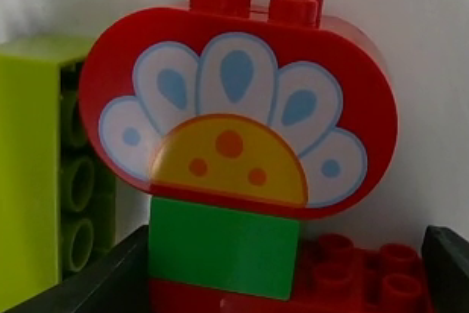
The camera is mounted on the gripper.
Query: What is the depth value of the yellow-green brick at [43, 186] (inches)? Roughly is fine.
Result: 5 inches.
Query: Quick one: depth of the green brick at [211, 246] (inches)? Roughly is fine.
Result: 5 inches.
